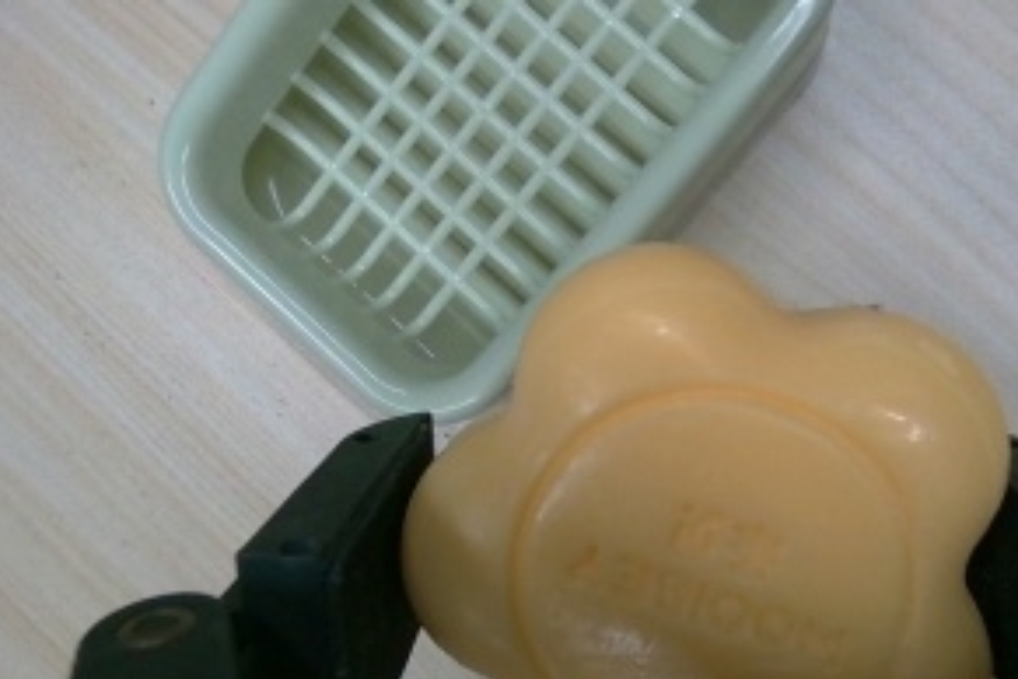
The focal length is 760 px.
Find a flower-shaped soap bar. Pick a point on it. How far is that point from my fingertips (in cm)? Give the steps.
Where the fingertips would meet: at (671, 463), depth: about 11.2 cm
Flower-shaped soap bar: at (697, 530), depth: about 7.0 cm
Ahead = object depth - fingertip depth = 7.0 - 11.2 = -4.2 cm
Right of the fingertips: about -0.1 cm
Down from the fingertips: about 0.4 cm
Distance = sqrt(ahead^2 + right^2 + down^2) = sqrt((-4.2)^2 + (-0.1)^2 + 0.4^2) = 4.2 cm
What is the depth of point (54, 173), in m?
0.182
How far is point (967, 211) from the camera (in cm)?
15.7
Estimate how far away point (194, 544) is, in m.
0.187
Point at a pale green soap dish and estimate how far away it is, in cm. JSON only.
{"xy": [428, 148], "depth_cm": 16.0}
